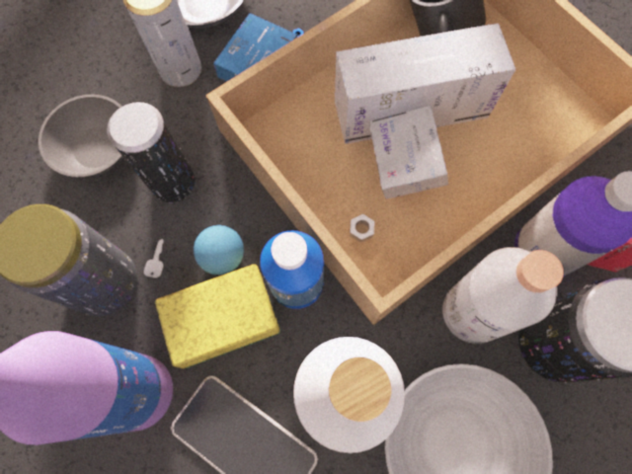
What's the camera's distance to the jar at (64, 261)?
Options: 81.5 centimeters | 22.2 centimeters | 42.6 centimeters
42.6 centimeters
does the bowl at (80, 136) exceed 200 centimeters in distance from the camera
Options: No | Yes
No
Need depth of the bottle at (349, 395) from the camera.
Options: 24.3 centimeters | 14.3 centimeters
24.3 centimeters
Say whether the box at (408, 153) is located less than 100 centimeters from the camera that shot this.
Options: No | Yes
Yes
Let me know the depth of the spot at (583, 296).
Options: 42.7 centimeters | 78.1 centimeters | 260.7 centimeters | 142.6 centimeters
42.7 centimeters
At what distance from the camera does the spot at (476, 189) appear?
Options: 59.6 centimeters | 89.6 centimeters | 134.6 centimeters | 202.3 centimeters
59.6 centimeters
Compute the depth of the spot at (296, 143) in camera coordinates.
Options: 288.7 centimeters | 133.6 centimeters | 61.9 centimeters
61.9 centimeters
